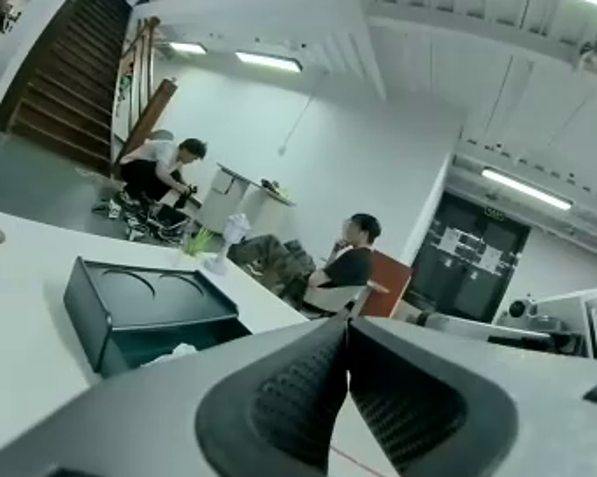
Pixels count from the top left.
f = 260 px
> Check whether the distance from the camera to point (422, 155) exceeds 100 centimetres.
Yep
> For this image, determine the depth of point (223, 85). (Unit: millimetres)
3915
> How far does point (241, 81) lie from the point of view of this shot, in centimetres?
375.8
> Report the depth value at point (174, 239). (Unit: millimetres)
2155
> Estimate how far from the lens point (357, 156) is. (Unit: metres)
2.832
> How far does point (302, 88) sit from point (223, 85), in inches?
60.4
